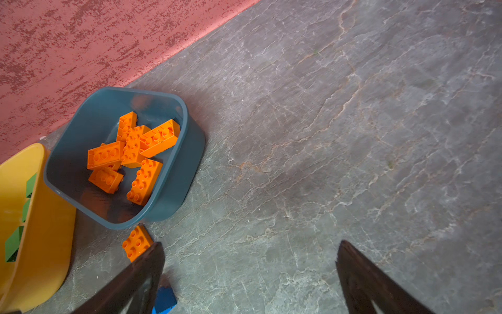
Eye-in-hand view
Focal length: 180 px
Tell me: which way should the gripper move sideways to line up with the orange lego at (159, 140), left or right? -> Left
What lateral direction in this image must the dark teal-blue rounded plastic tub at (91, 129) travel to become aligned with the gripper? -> Right
